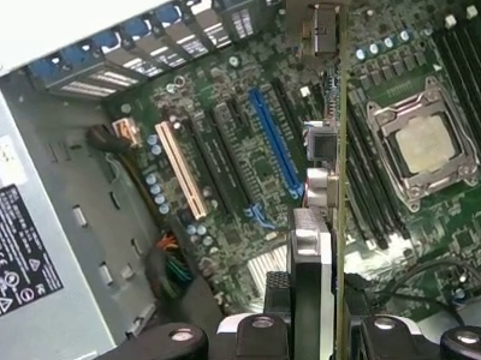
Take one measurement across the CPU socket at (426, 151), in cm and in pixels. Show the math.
True size ≈ 8.3 cm
Edge pixels: (404, 100), (443, 188)
Size in the image = √((443 − 404)² + (188 − 100)²) = 96 px
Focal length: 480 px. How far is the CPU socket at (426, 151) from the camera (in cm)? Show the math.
Depth = focal length × true size ÷ size in the image = 480 × 8.3 ÷ 96 = 41.5 cm
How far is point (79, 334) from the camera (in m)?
0.260
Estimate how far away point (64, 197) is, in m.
0.277
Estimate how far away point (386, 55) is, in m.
0.406
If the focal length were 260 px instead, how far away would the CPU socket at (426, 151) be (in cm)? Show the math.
Depth = focal length × true size ÷ size in the image = 260 × 8.3 ÷ 96 = 22.5 cm
